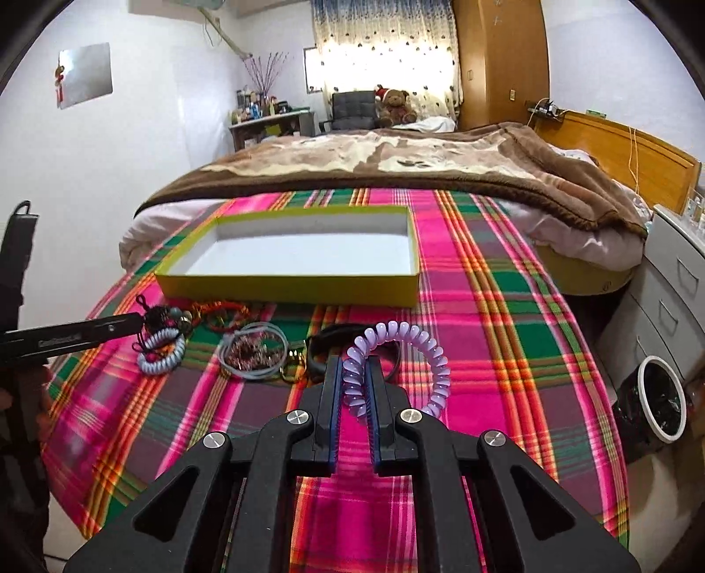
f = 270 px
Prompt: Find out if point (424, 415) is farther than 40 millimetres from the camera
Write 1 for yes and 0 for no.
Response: 1

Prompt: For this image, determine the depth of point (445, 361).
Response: 121 millimetres

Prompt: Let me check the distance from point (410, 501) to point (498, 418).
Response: 76 millimetres

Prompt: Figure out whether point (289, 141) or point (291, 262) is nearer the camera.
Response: Point (291, 262)

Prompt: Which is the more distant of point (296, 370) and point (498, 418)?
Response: Point (296, 370)

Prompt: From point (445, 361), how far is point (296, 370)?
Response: 108 millimetres

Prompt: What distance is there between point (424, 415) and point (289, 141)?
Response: 1839 millimetres

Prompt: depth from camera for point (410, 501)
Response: 110 millimetres

